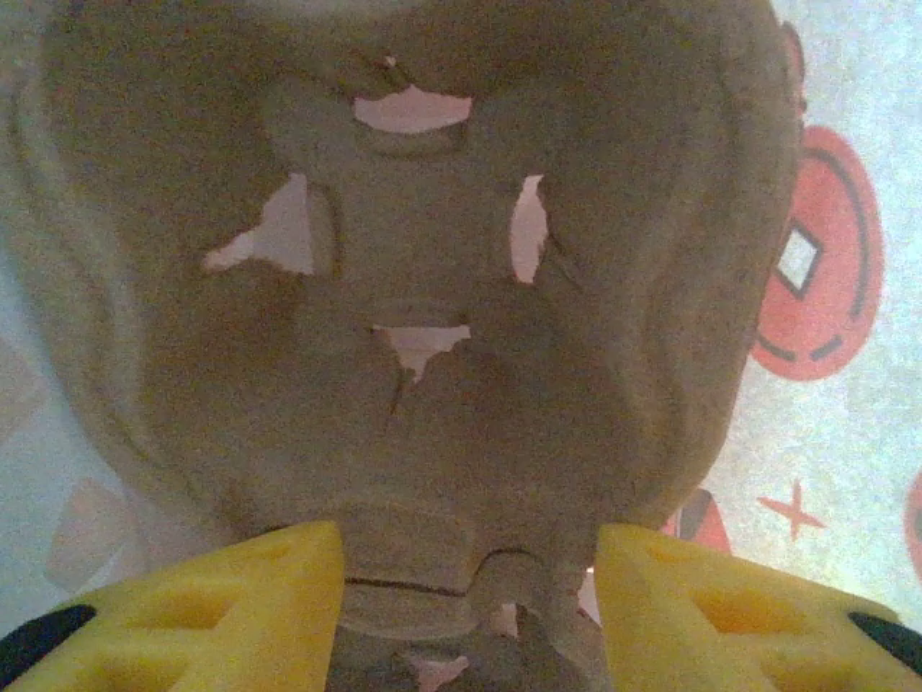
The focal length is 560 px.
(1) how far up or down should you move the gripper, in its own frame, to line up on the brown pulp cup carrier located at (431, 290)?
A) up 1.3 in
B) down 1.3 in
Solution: A) up 1.3 in
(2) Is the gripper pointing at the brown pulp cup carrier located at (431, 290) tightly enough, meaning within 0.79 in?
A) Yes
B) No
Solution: B) No
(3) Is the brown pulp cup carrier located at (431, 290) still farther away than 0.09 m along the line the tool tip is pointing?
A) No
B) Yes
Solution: A) No
